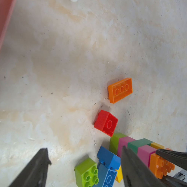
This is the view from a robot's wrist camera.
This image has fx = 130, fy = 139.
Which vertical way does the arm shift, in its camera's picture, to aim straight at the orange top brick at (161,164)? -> It has to go down to point at the orange top brick at (161,164).
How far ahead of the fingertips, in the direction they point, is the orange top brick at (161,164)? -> 5.3 cm or so.
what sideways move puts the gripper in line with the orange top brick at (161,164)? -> Maybe 11.7 cm to the right.
